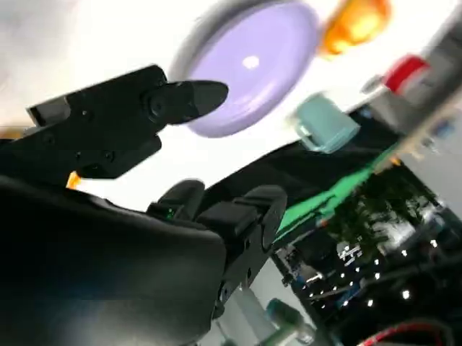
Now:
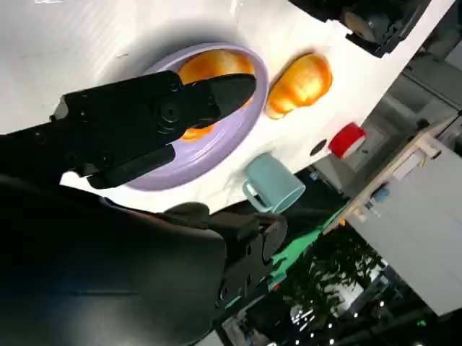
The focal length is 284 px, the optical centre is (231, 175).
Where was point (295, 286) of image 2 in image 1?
[342, 224]
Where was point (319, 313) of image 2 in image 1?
[366, 249]
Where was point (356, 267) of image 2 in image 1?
[409, 208]
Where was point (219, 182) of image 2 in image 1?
[273, 124]
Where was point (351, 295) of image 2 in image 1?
[401, 234]
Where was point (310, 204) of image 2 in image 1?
[363, 143]
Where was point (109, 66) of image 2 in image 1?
[187, 30]
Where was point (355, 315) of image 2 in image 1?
[404, 254]
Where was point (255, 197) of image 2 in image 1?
[309, 138]
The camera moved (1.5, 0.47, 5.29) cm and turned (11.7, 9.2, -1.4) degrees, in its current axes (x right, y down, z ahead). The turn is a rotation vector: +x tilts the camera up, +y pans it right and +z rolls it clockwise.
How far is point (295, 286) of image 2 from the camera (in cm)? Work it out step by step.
Same point in image 1: (342, 224)
Lens distortion: small
With the camera's turn undone = (342, 224) rotated by (-11.7, -9.2, 1.4) degrees = (295, 285)
Parallax in y = 285 - 286 = -1 px, too small to triangulate
Depth by eye ≈ 393.2 cm
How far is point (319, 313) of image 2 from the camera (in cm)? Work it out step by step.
Same point in image 1: (366, 249)
Lens distortion: small
With the camera's turn undone = (366, 249) rotated by (-11.7, -9.2, 1.4) degrees = (319, 311)
Parallax in y = 311 - 313 = -2 px, too small to triangulate
Depth by eye ≈ 409.1 cm
